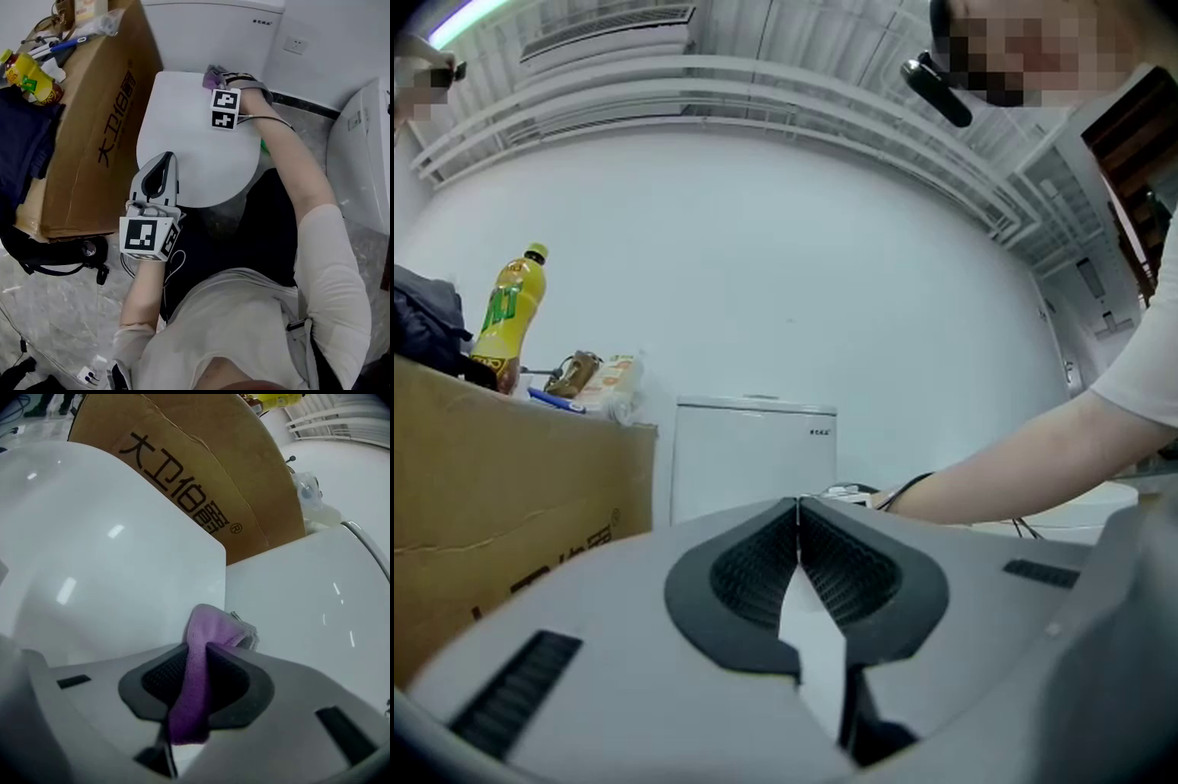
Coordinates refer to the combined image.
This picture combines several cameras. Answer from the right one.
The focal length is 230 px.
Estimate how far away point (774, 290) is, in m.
0.808
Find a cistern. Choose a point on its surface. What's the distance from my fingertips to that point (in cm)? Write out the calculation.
Where the fingertips would meet: pixel (813, 496), depth ≈ 11.0 cm
Cistern: pixel (754, 453), depth ≈ 45.9 cm
Ahead = object depth − fingertip depth = 45.9 − 11.0 = 34.9 cm
Right of the fingertips ≈ -9.5 cm
Down from the fingertips ≈ 7.8 cm
Total distance = √(ahead² + right² + down²) = √(34.9² + (-9.5)² + 7.8²) = 37.0 cm
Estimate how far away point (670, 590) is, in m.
0.044
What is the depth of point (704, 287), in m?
0.736
